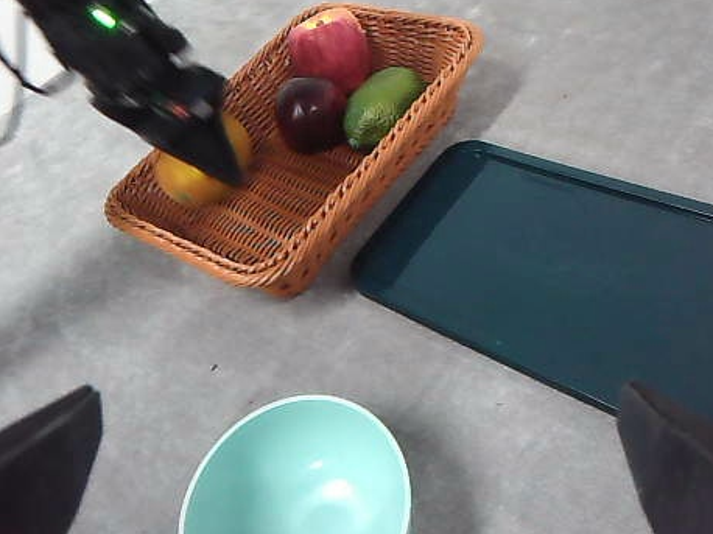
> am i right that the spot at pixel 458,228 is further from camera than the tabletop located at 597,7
Nope
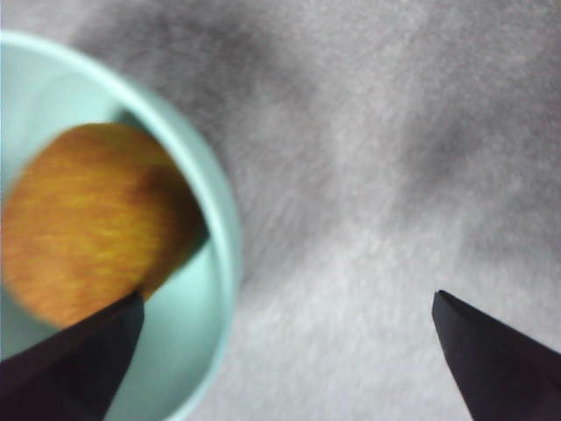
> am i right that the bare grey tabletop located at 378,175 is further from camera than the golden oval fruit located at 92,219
Yep
